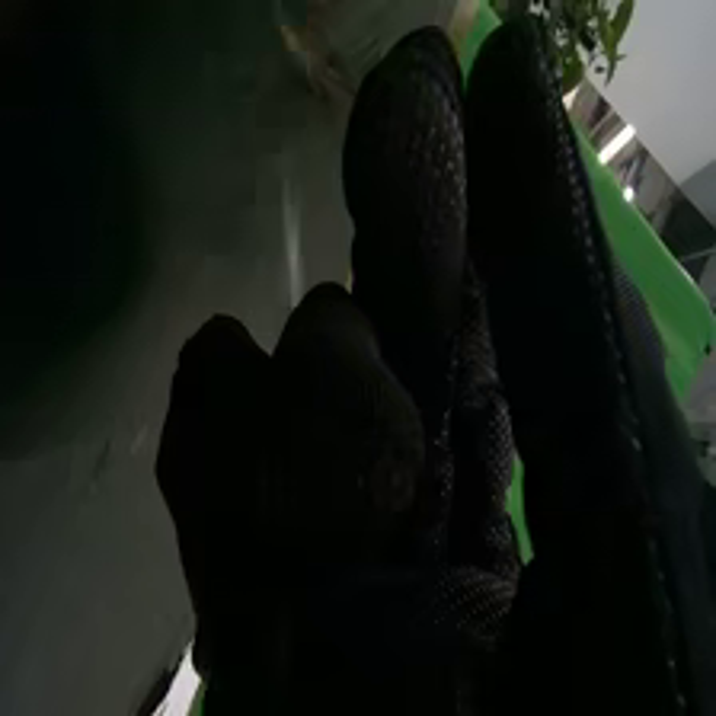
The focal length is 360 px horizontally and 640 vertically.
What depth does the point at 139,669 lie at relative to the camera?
213mm

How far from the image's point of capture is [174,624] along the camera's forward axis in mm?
240
